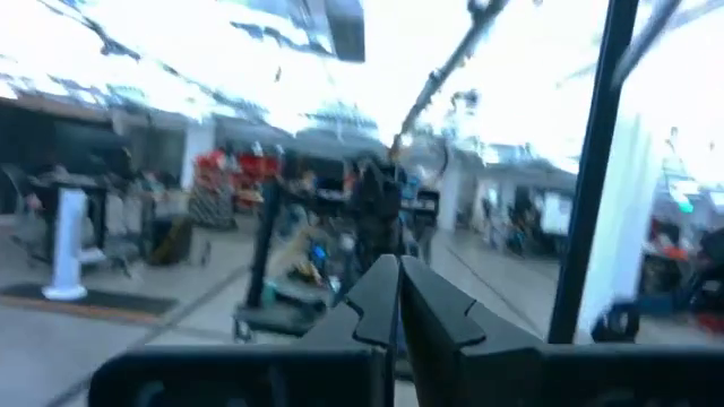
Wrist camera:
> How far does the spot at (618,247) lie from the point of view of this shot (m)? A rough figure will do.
Its depth is about 3.5 m.
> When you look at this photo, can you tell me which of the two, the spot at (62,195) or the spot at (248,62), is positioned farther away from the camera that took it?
The spot at (248,62) is the more distant one.
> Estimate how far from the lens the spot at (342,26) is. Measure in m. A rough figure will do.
Somewhere near 3.8 m.
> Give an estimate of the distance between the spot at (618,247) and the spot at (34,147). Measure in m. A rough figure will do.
They're about 6.0 m apart.
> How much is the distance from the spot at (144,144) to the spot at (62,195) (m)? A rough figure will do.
I'd say 1.3 m.
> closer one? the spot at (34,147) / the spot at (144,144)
The spot at (34,147) sits closer.
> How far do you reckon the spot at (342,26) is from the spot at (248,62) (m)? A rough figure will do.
Roughly 1.2 m in a straight line.
